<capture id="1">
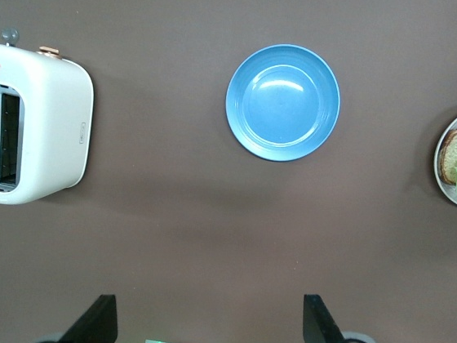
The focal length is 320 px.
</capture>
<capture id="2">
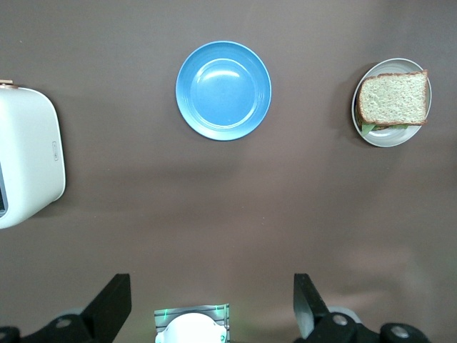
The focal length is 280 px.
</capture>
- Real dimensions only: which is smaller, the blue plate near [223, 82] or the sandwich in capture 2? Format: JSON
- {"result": "sandwich"}
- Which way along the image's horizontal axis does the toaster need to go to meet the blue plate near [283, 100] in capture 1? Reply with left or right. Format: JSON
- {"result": "right"}
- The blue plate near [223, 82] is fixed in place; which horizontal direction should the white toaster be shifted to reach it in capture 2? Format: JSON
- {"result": "right"}
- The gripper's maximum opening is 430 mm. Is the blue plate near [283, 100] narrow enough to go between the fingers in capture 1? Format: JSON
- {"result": true}
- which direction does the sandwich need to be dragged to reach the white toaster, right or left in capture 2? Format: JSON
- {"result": "left"}
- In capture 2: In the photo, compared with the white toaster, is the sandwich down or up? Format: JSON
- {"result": "up"}
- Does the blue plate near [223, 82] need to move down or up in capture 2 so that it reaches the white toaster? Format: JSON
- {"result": "down"}
